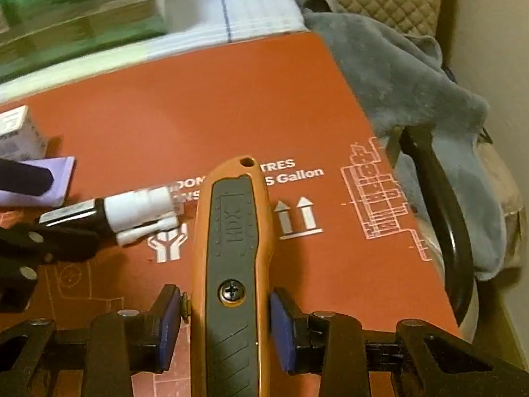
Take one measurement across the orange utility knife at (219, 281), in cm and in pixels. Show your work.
True span ≈ 2.7 cm
Edge pixels: (192, 281), (268, 283)
Span in the image = √((268 − 192)² + (283 − 281)²) = 76 px
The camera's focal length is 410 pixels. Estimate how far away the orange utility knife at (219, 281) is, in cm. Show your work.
Depth = focal length × true span / span in the image = 410 × 2.7 / 76 = 14.6 cm
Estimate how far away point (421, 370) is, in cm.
6.6
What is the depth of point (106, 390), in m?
0.063
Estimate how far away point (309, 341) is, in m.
0.096
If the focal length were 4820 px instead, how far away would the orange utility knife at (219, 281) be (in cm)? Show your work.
Depth = focal length × true span / span in the image = 4820 × 2.7 / 76 = 171.2 cm
